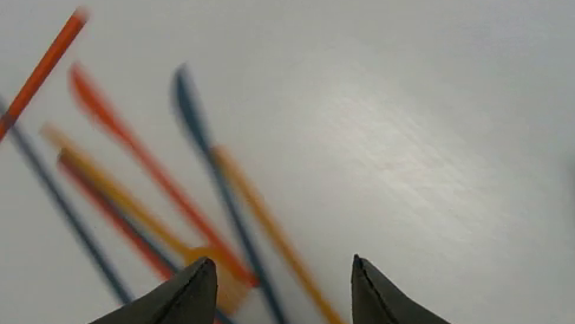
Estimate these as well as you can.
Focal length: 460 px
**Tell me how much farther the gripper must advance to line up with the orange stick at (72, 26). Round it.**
Close to 20 centimetres.

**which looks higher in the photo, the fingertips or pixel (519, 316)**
In the photo, the fingertips appear higher than pixel (519, 316).

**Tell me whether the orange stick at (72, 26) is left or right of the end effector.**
Confirmed: left.

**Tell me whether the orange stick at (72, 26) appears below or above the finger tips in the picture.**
The orange stick at (72, 26) appears above the finger tips in the picture.

